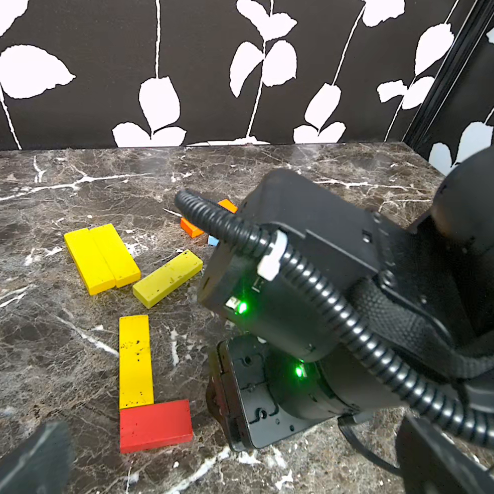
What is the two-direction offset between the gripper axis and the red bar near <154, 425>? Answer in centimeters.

To line the gripper up with the red bar near <154, 425> in its own frame, it should move 6.2 cm to the left and 17.1 cm down.

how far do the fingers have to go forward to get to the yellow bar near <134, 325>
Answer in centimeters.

About 21.5 cm.

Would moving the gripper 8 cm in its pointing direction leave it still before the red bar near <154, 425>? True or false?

true

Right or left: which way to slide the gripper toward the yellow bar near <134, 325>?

Looks like left.

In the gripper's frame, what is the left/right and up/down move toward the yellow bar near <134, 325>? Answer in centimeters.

Shift 9.7 cm to the left and 14.2 cm down.

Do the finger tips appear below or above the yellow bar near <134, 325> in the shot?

In the shot, the finger tips are below the yellow bar near <134, 325>.

